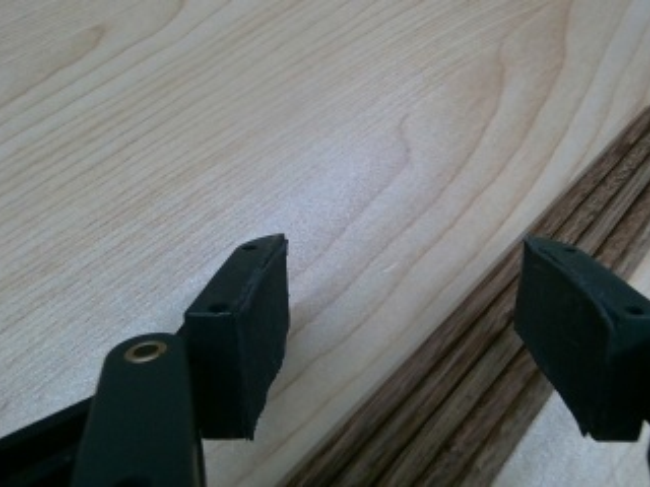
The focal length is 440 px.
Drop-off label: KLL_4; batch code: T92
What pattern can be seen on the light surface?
It has a wood-grain pattern of fine streaks and curving lines.
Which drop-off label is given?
KLL_4
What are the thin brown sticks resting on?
A pale wood-grain surface
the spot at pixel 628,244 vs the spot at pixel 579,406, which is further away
Farther: the spot at pixel 628,244
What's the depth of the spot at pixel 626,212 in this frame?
The spot at pixel 626,212 sits about 0.127 m away.
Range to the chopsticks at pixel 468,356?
It's 0.107 m away.
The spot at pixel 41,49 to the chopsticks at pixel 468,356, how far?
Around 0.163 m.
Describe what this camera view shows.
A pale wood-grain surface fills most of the view, with a row of thin dark brown sticks running diagonally across the lower right. Two black gripper fingers reach in from the bottom left and the right, and they are open.
